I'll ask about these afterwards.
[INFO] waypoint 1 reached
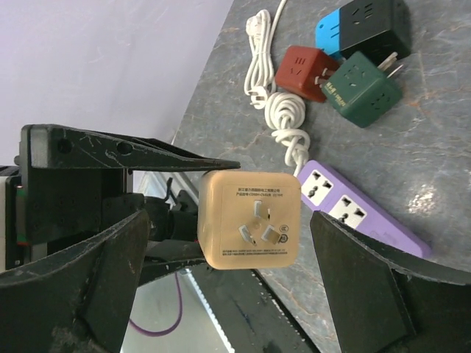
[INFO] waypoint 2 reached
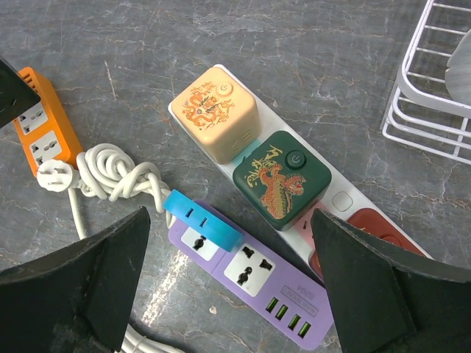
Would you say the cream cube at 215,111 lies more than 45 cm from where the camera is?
no

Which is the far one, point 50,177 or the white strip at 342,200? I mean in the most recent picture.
point 50,177

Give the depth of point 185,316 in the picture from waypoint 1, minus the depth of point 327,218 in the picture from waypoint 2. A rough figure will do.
43 cm

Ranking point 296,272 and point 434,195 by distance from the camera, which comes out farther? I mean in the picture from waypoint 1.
point 296,272

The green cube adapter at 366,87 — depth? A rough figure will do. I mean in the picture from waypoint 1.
30 cm

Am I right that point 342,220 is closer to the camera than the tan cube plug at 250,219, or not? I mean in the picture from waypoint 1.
no

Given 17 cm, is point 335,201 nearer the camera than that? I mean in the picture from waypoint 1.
no

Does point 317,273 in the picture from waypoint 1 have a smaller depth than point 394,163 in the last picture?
no

